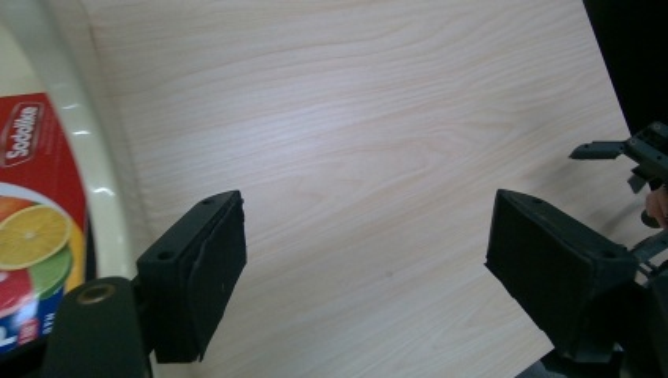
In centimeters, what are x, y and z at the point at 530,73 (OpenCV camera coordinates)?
(23.0, -13.7, 39.9)

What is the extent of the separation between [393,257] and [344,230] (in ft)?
0.176

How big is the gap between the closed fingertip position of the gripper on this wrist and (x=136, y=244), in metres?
0.085

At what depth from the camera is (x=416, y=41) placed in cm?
34.9

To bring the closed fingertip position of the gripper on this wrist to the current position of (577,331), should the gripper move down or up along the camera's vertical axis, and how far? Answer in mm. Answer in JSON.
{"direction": "down", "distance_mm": 22}

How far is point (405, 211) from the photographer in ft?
1.061

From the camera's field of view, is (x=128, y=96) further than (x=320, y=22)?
No

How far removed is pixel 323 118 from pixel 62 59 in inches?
8.48

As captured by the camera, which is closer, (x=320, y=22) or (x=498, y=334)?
(x=320, y=22)

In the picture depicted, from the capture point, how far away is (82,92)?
0.374ft

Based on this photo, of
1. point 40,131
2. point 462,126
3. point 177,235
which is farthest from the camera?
point 462,126

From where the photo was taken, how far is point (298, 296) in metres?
0.281

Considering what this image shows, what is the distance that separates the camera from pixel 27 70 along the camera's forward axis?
0.238m

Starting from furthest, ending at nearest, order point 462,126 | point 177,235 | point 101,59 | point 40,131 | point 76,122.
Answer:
point 462,126, point 101,59, point 40,131, point 76,122, point 177,235

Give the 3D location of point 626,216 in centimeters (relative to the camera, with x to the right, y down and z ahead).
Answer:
(36.6, 3.4, 42.5)

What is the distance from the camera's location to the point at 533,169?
0.384 metres

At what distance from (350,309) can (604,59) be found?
0.467 m

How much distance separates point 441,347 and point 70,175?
12.49 inches

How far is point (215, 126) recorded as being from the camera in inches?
10.81

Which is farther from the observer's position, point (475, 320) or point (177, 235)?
point (475, 320)

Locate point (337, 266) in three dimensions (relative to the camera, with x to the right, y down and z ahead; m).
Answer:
(0.003, 0.067, 0.295)

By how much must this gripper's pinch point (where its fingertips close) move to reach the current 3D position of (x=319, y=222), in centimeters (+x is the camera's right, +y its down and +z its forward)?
(-2.3, 2.1, 18.0)

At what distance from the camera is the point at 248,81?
11.29 inches

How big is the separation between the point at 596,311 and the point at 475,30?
38.5 cm

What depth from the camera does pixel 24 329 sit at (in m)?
0.117

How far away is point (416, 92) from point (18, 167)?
0.307 m

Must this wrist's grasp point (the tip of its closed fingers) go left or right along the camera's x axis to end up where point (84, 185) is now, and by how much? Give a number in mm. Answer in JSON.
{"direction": "left", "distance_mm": 99}
